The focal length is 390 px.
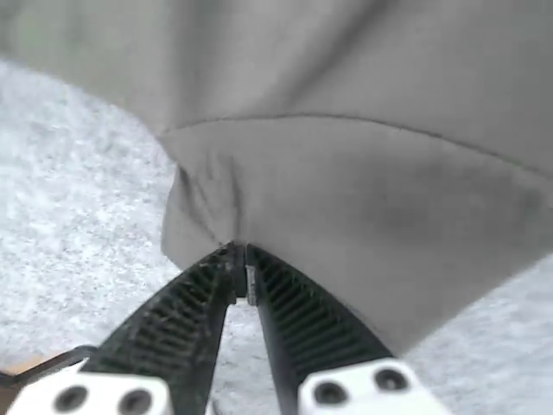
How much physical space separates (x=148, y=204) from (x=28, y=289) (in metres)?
0.075

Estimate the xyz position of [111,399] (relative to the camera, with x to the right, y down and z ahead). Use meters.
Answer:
(-0.029, 0.035, 0.070)

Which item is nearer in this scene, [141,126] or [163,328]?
[163,328]

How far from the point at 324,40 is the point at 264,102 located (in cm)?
2.5

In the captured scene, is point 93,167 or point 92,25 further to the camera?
point 93,167

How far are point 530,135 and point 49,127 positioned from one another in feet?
0.507

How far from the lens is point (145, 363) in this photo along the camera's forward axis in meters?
0.083

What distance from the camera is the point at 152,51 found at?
4.60 inches

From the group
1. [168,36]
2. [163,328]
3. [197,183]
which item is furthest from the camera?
[197,183]

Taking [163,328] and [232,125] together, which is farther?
[232,125]

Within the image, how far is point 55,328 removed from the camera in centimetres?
18.3

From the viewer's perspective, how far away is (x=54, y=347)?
0.189m

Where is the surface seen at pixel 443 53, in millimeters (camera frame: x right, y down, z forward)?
(49, -42, 111)

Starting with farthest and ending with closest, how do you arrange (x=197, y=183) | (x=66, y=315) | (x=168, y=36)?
(x=66, y=315) → (x=197, y=183) → (x=168, y=36)

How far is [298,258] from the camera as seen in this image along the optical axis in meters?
0.152

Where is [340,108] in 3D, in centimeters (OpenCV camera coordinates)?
(2.1, -3.0, 12.2)

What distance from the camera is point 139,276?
0.539 ft

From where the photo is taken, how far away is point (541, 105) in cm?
11.7

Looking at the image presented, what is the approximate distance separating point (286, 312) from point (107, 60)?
0.092m

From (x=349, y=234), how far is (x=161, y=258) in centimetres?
7.5

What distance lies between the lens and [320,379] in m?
0.075

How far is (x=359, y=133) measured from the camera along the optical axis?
0.411 ft

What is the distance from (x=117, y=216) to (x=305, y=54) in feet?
0.299
